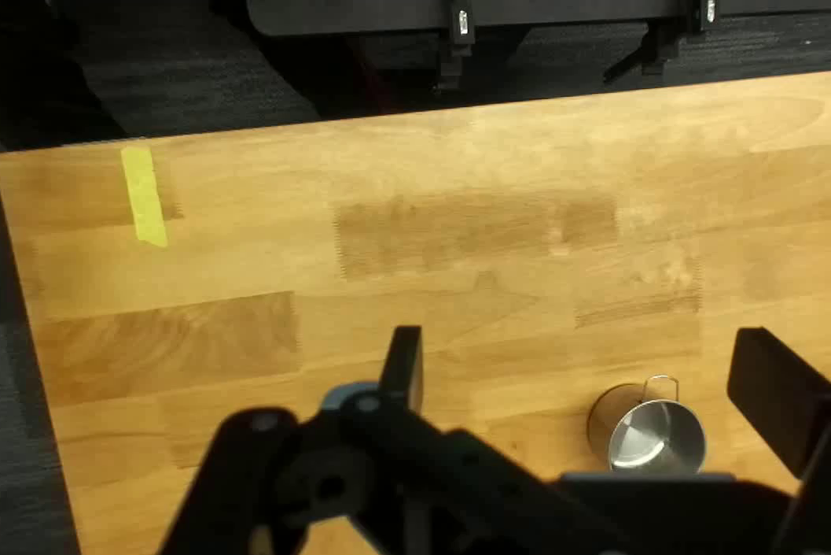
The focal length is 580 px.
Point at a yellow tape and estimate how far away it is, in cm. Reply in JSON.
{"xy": [145, 196], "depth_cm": 51.5}
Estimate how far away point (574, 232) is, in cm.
56.3
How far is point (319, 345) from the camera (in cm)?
54.5
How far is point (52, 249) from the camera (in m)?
0.511
